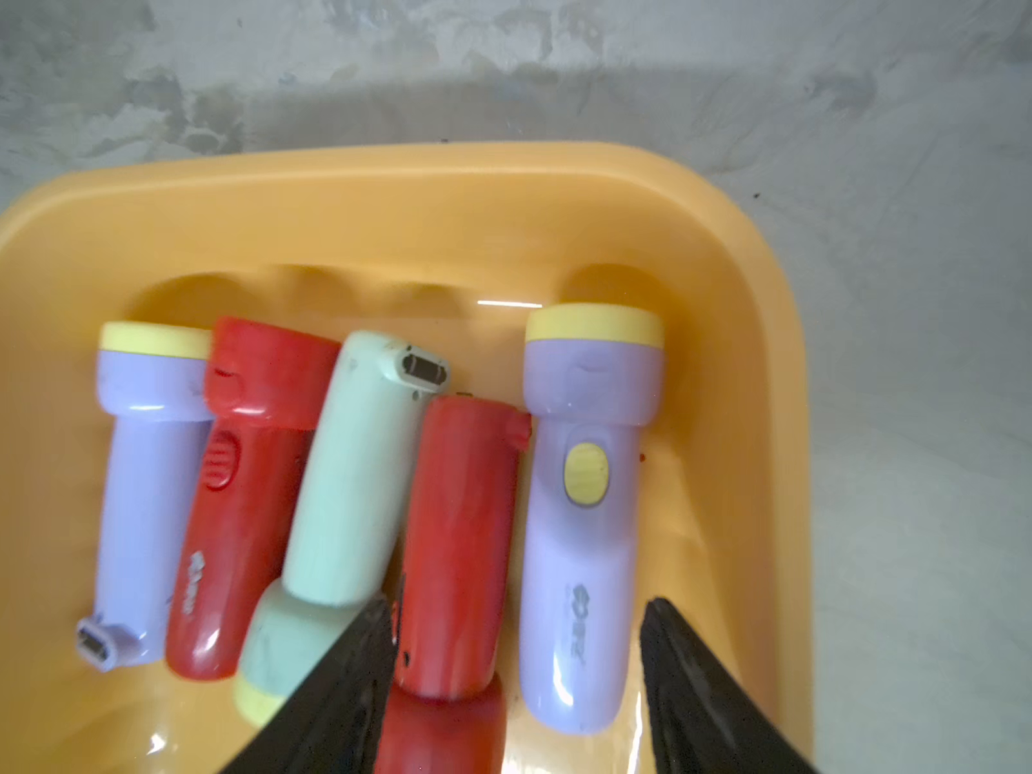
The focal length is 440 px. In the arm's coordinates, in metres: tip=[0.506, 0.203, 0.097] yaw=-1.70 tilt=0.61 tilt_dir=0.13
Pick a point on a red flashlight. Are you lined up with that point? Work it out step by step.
Red flashlight: at (269, 366)
Going straight down, the gripper lands at: (542, 577)
Offset right in the picture ≈ -0.095 m
Offset up in the picture ≈ 0.062 m
Picture right, in the arm's axes = (cos(yaw), sin(yaw)) = (cos(-1.70), sin(-1.70)) = (-0.129, -0.992)
Picture up, in the arm's axes = (-sin(yaw), cos(yaw)) = (0.992, -0.129)
Move = offset right · picture right + offset up · picture up = -0.095 · (-0.129, -0.992) + 0.062 · (0.992, -0.129) = (0.074, 0.086) m
New position = tip + move = (0.506, 0.203) + (0.074, 0.086) = (0.580, 0.289) m
Length of the move = √(0.074² + 0.086²) = 0.113 m
Lined up (within 0.02 m)? 0.113 ≥ 0.02, so no
